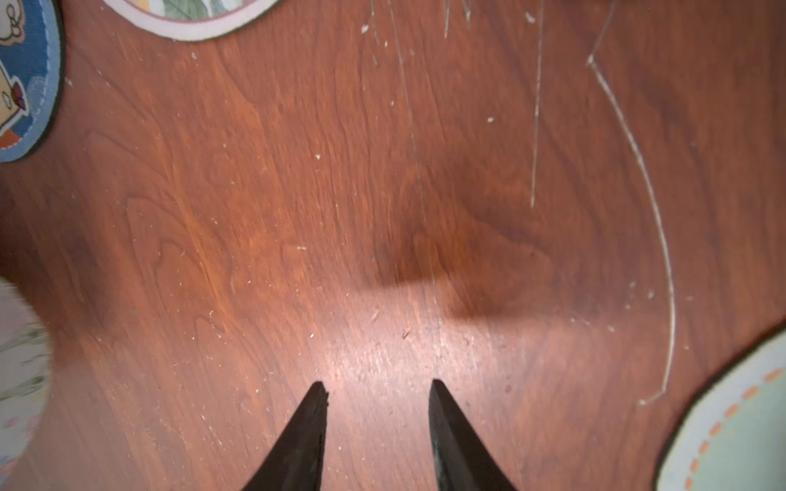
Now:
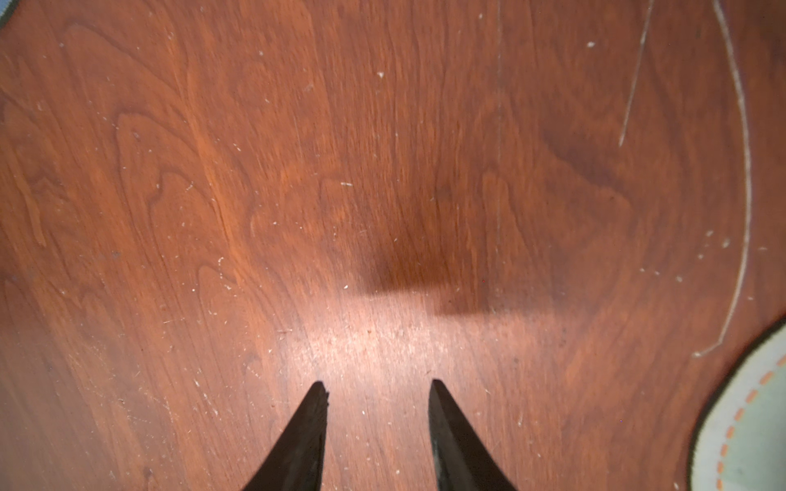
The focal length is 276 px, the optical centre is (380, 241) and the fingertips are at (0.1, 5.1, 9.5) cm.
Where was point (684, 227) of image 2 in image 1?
[606, 279]
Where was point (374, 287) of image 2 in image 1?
[334, 335]
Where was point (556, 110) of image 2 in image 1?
[469, 178]
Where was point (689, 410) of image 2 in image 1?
[645, 457]
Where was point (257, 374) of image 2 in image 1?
[249, 410]
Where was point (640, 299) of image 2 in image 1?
[575, 348]
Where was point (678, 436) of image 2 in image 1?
[637, 483]
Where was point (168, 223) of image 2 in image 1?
[169, 283]
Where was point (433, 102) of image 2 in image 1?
[363, 177]
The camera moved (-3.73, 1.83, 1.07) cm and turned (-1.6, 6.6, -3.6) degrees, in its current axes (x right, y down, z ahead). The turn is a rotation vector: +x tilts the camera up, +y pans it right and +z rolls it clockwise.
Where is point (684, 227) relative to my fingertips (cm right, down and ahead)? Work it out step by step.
In image 1: (606, 279)
Lens distortion: small
With the camera's turn undone = (606, 279) rotated by (1.6, -6.6, 3.6) degrees = (554, 280)
Shift in x = 554 - 684 = -130 px
Pixels from centre = 554 - 380 = 174 px
Depth = (focal length * move right - pixels from centre * move ahead) / shift = (276 * (-3.73) - 174 * 1.07) / (-130) = (-1029.48 - 186.18) / (-130) = -1215.66 / (-130) = 9.4 cm
Right of the camera = (x - centre x) * depth / focal length = (684 - 380) * 9.4 / 276 = 10.4 cm
Down from the camera = (y - centre y) * depth / focal length = (227 - 241) * 9.4 / 276 = -0.5 cm
Offset = (right, down, depth) - fingertips = (10.4, -0.5, 9.4) - (0.1, 5.1, 9.5) = (10.3, -5.6, -0.1) cm
Between the fingers? no
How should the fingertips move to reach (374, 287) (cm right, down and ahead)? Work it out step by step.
In image 1: (334, 335)
Lens distortion: small
With the camera's turn undone = (334, 335) rotated by (1.6, -6.6, 3.6) degrees = (295, 325)
Shift in x = 295 - 374 = -79 px
Pixels from centre = 295 - 380 = -85 px
Depth = (focal length * move right - pixels from centre * move ahead) / shift = (276 * (-3.73) - (-85) * 1.07) / (-79) = (-1029.48 - (-90.95)) / (-79) = -938.53 / (-79) = 11.9 cm
Right of the camera: about -0.3 cm
Down from the camera: about 1.8 cm
Offset = (right, down, depth) - fingertips = (-0.3, 1.8, 11.9) - (0.1, 5.1, 9.5) = (-0.4, -3.3, 2.4) cm
Between the fingers? no
